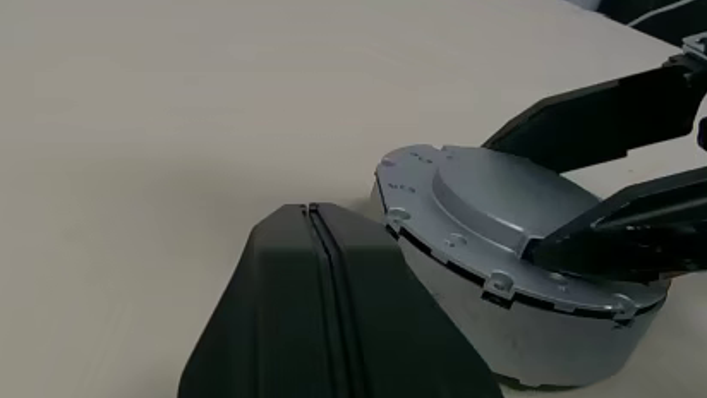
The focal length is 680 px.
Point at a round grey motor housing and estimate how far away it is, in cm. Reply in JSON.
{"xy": [465, 208], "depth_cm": 19.1}
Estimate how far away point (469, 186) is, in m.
0.201
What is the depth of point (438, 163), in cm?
21.9
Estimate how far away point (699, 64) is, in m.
0.214
